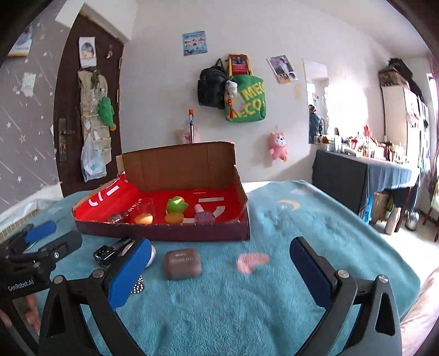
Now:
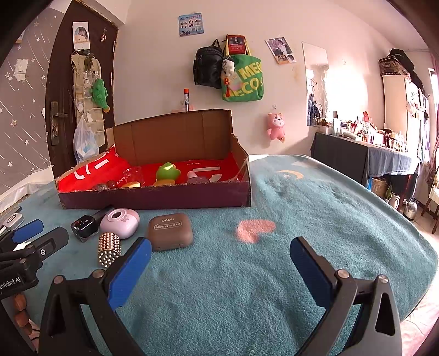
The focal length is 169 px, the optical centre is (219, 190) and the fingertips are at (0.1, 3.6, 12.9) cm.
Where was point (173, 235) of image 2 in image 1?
[186, 268]
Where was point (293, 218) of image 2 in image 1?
[285, 251]
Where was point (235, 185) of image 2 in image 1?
[236, 225]
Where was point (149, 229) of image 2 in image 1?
[165, 263]
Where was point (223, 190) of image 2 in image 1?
[226, 228]
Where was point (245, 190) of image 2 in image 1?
[245, 228]
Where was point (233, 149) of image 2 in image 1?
[235, 184]
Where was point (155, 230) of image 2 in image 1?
[171, 264]
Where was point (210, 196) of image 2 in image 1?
[215, 233]
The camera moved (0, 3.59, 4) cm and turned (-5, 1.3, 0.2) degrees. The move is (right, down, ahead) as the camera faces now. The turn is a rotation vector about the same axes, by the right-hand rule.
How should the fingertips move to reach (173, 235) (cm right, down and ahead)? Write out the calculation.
Match in image 1: (186, 268)
Lens distortion: too large to triangulate
Depth by eye ~ 15.5 cm
Right of the camera ~ -4.5 cm
Down from the camera ~ 4.4 cm
From the fingertips = (right, down, depth) - fingertips = (-4.5, 4.4, 15.5) - (0.1, 3.6, 12.9) = (-4.6, 0.8, 2.6) cm
Between the fingers? no
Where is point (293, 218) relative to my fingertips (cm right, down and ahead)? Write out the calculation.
Match in image 1: (285, 251)
Lens distortion: too large to triangulate
Depth by eye ~ 19.5 cm
Right of the camera ~ 9.2 cm
Down from the camera ~ 3.6 cm
From the fingertips = (right, down, depth) - fingertips = (9.2, 3.6, 19.5) - (0.1, 3.6, 12.9) = (9.1, 0.0, 6.6) cm
Between the fingers? no
